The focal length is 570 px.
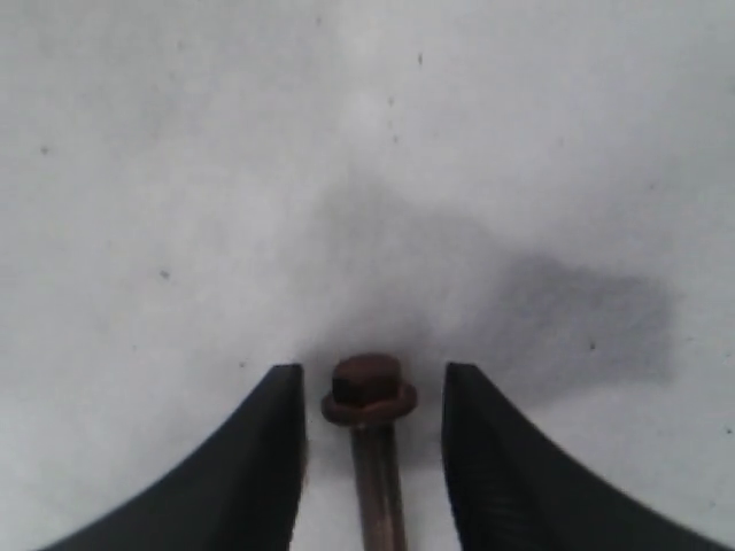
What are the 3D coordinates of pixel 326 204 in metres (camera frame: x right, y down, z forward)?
(-0.009, -0.010, 0.122)

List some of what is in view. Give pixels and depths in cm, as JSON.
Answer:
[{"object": "bolt", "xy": [377, 465], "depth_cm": 12.0}]

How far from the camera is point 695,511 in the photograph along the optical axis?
132 millimetres

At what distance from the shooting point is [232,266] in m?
0.124

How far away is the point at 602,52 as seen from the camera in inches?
4.68

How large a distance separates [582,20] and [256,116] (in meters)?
0.071

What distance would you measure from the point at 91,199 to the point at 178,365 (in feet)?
0.133

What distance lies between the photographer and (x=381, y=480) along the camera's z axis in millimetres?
121

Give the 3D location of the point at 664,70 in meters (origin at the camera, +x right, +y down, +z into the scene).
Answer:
(0.062, -0.038, 0.120)

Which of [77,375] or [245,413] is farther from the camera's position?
[77,375]

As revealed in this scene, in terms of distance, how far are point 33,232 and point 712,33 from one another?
0.149 m

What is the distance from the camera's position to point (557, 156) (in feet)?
0.399

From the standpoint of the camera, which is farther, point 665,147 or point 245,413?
point 665,147

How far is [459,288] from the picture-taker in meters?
0.125

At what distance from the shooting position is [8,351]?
12.6 cm

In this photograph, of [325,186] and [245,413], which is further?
[325,186]

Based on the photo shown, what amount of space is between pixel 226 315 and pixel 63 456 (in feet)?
0.161

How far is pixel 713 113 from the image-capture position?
12.1cm
